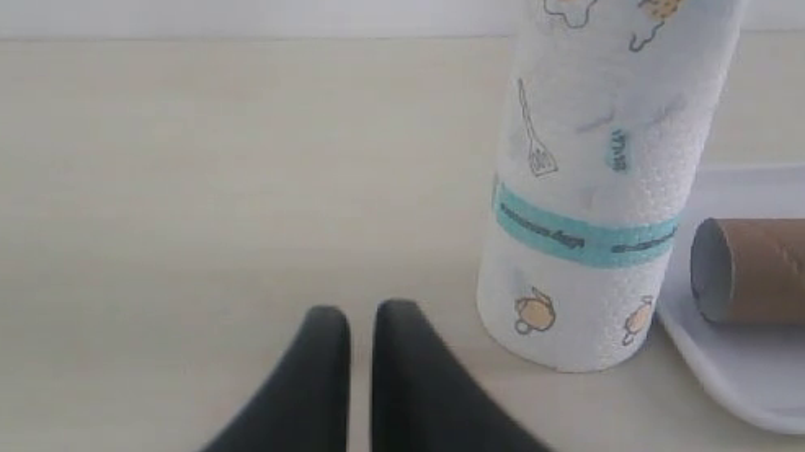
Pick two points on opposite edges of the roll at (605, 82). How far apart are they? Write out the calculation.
Actual size ≈ 7.8 cm
Endpoints: (512, 62), (716, 108)
Apparent size = √((716 - 512)² + (108 - 62)²) = 209 px
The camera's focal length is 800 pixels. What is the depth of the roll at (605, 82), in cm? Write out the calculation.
Distance from the camera = focal length · actual size / apparent size = 800 · 7.8 / 209 = 29.9 cm
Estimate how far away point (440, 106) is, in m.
0.577
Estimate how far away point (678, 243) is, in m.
0.436
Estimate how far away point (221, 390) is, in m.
0.348
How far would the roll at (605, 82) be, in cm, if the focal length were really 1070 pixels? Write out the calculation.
Distance from the camera = focal length · actual size / apparent size = 1070 · 7.8 / 209 = 39.9 cm
